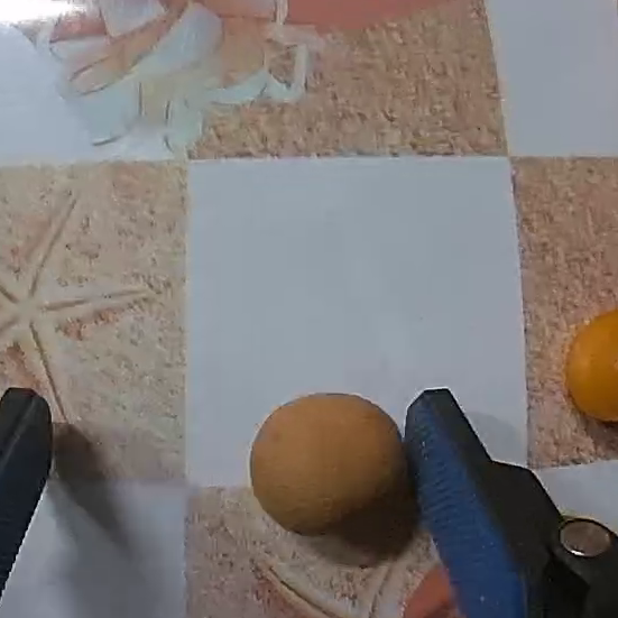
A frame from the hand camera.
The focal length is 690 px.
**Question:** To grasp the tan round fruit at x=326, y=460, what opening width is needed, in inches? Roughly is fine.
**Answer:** Probably around 1in.

